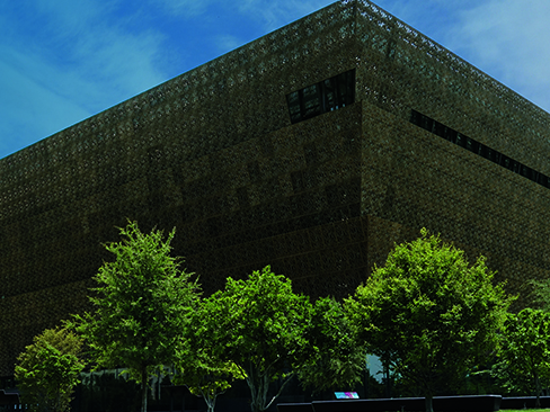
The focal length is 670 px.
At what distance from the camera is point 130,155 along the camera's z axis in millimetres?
74678

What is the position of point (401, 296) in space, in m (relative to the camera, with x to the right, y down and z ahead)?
(6.27, 4.51, 33.61)

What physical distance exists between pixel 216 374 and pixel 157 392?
87.0ft

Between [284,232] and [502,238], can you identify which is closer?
[284,232]

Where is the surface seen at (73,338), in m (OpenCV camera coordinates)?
(-19.92, 13.12, 65.01)

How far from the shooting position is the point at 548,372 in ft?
134

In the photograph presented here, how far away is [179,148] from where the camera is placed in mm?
69384

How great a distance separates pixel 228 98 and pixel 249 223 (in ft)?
40.8

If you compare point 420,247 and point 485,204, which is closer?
point 420,247

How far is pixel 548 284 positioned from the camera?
63.6 m

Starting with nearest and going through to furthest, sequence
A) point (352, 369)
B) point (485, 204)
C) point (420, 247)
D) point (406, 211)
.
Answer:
point (420, 247) < point (352, 369) < point (406, 211) < point (485, 204)

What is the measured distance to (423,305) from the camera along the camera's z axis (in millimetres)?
32226

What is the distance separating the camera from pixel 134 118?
243 feet

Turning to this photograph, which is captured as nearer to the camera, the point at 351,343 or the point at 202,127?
the point at 351,343

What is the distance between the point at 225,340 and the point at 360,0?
33022 millimetres

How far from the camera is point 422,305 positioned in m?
32.2

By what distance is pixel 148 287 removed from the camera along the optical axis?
40023 millimetres

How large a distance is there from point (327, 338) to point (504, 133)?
46.5 metres

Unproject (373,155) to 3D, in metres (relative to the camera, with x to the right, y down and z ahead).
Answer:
(8.08, -4.13, 55.69)

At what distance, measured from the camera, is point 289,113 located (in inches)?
2389

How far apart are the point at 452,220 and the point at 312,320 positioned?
32.9m

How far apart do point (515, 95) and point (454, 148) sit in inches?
655

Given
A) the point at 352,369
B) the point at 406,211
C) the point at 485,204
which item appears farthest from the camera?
the point at 485,204
